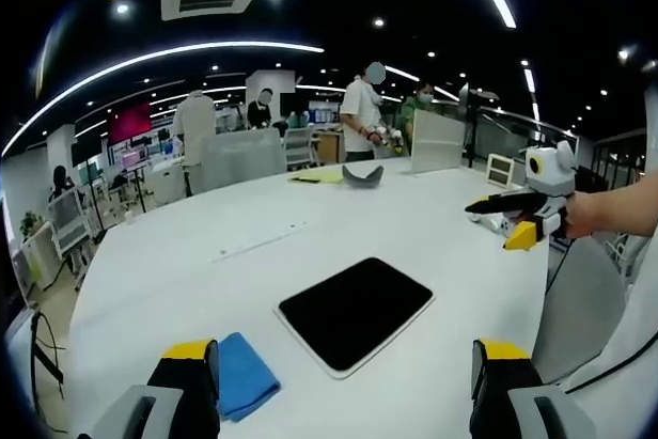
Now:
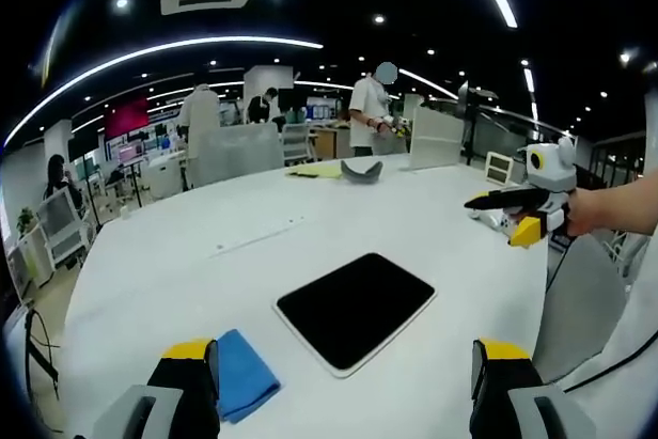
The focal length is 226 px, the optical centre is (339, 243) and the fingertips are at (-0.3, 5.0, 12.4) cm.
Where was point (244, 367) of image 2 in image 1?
[245, 367]
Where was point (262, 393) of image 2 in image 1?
[262, 393]
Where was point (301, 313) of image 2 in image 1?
[302, 316]
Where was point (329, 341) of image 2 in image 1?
[328, 343]
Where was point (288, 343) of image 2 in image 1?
[289, 345]
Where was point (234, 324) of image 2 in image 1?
[236, 327]
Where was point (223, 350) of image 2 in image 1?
[224, 351]
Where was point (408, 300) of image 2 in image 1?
[407, 303]
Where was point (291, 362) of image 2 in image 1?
[291, 363]
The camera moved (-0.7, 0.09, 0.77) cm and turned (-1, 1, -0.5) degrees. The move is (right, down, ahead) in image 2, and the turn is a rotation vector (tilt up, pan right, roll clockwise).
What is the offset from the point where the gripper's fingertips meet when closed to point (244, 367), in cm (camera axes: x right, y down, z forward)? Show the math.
In image 1: (245, 367)
Lens distortion: too large to triangulate
Depth by eye ≈ 22.4 cm
Right of the camera ≈ -11.3 cm
Down from the camera ≈ 14.9 cm
From the fingertips = (right, down, depth) - fingertips = (-11.3, 14.9, 22.4) - (-0.3, 5.0, 12.4) = (-11.0, 9.9, 10.0) cm
Would closing now pinch that exact spot? no
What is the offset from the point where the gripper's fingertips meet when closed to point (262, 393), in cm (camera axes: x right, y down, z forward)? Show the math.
In image 1: (262, 393)
Lens distortion: too large to triangulate
Depth by eye ≈ 19.9 cm
Right of the camera ≈ -8.5 cm
Down from the camera ≈ 16.6 cm
From the fingertips = (right, down, depth) - fingertips = (-8.5, 16.6, 19.9) - (-0.3, 5.0, 12.4) = (-8.2, 11.6, 7.5) cm
Would closing now pinch that exact spot? no
